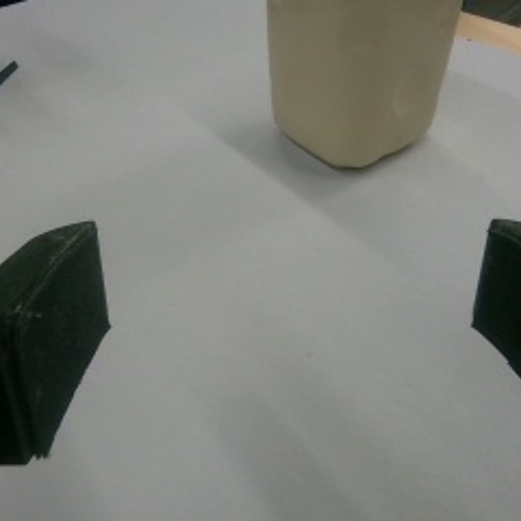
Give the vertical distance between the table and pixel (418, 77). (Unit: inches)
It's 2 inches up.
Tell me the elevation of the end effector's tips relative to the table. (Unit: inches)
The tips are 3 inches up.
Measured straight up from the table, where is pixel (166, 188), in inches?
Its height is 0 inches.
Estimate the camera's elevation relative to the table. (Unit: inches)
It's 7 inches up.
